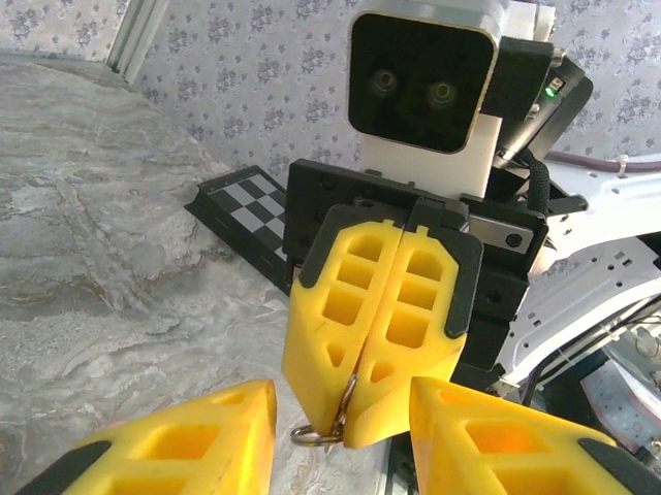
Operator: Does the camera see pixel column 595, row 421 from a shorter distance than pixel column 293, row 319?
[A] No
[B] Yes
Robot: A
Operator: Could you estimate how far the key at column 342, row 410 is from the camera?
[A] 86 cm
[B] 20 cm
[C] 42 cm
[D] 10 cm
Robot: D
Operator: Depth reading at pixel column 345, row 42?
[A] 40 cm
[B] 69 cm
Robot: B
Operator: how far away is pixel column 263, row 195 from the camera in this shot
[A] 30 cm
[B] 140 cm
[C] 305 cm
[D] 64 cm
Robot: D
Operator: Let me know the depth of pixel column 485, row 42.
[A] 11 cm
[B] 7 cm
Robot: A
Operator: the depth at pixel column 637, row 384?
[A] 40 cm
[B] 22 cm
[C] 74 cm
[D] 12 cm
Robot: C
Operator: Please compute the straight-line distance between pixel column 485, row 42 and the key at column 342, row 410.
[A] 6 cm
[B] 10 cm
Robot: B
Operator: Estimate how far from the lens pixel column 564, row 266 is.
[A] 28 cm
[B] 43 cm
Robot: B
